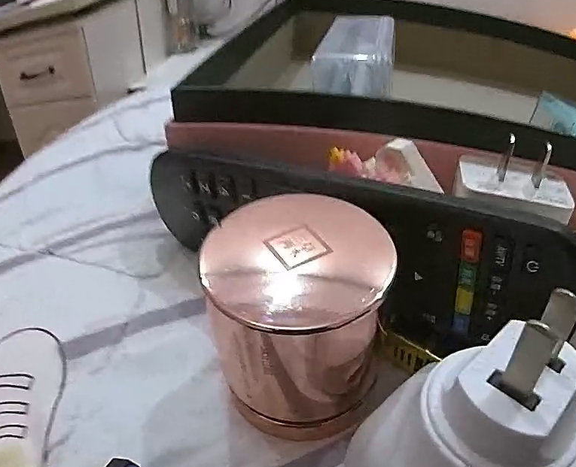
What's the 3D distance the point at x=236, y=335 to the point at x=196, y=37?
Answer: Roughly 55.0in
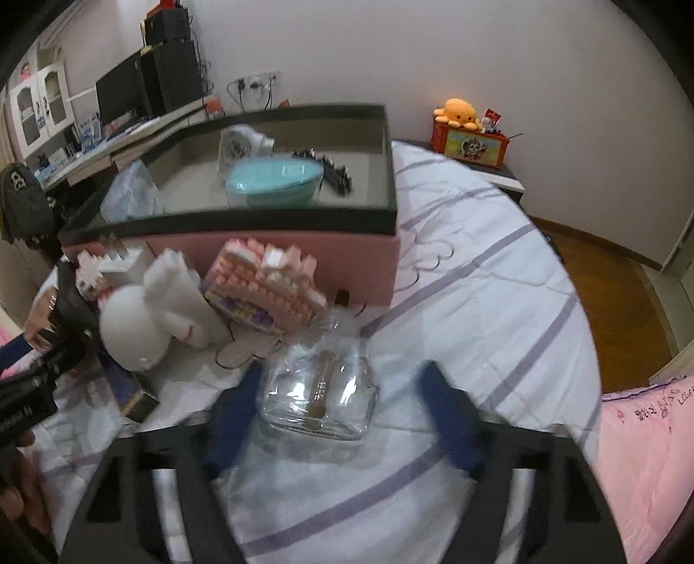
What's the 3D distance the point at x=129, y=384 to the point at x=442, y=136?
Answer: Roughly 47.4in
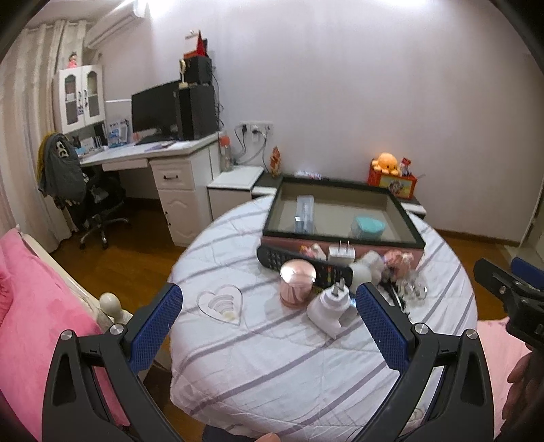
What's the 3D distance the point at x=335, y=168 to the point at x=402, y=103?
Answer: Roughly 29.4in
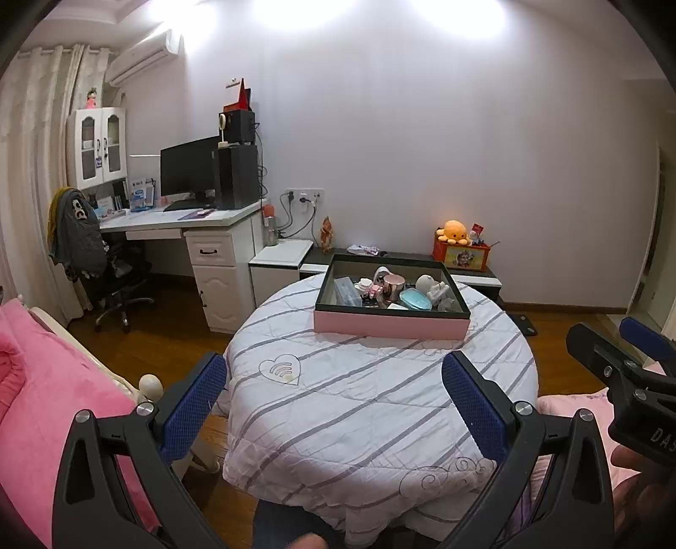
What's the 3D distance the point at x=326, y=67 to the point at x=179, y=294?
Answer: Roughly 79.3in
